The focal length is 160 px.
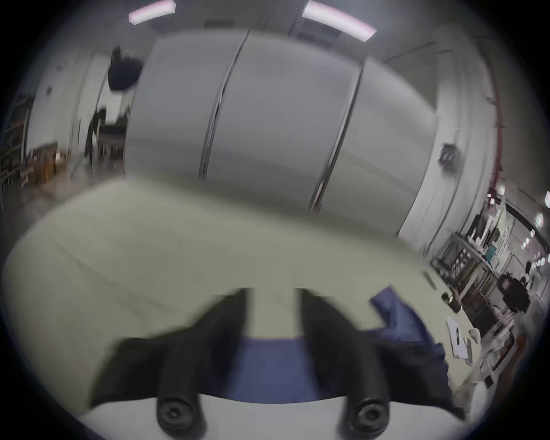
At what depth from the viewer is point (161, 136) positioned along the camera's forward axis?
106.4 centimetres

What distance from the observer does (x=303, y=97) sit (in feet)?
3.339

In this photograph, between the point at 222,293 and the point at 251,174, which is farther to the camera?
the point at 251,174

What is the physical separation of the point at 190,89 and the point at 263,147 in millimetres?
819

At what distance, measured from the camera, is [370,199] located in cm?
140.7

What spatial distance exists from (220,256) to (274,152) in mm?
1047

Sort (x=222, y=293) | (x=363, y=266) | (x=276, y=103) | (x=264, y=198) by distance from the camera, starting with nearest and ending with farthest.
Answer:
1. (x=222, y=293)
2. (x=363, y=266)
3. (x=264, y=198)
4. (x=276, y=103)

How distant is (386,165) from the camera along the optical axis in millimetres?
1258

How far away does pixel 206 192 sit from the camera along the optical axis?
70.3cm

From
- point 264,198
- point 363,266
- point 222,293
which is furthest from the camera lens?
point 264,198

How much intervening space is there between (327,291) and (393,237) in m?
1.021

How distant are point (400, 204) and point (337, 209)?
32.17 inches

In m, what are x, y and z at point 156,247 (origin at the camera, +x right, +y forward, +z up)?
(-0.288, 0.325, -0.065)

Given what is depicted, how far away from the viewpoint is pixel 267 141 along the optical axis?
3.840 feet

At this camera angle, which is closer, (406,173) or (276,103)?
(276,103)

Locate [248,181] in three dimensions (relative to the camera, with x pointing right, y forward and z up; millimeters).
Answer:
(-217, 1309, 322)

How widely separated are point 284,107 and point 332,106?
388 mm

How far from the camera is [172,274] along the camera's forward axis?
0.929 ft

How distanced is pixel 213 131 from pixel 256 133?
0.347 m

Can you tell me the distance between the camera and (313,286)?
38.5 cm

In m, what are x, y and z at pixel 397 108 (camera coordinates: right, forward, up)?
(1.157, 1.001, 1.067)

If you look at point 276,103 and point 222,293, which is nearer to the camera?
point 222,293

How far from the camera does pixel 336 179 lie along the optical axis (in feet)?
4.311
